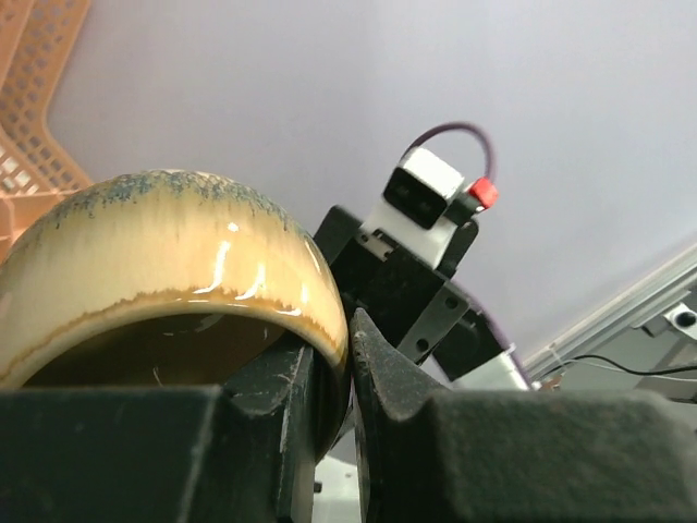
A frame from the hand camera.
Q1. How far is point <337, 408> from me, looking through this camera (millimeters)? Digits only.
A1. 119

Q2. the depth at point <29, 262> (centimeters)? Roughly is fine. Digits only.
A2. 9

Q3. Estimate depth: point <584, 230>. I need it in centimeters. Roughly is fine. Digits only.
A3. 67

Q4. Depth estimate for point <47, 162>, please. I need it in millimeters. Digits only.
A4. 567

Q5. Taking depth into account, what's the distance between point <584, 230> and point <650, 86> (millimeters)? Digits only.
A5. 220

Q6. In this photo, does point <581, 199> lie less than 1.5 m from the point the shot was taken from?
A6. yep

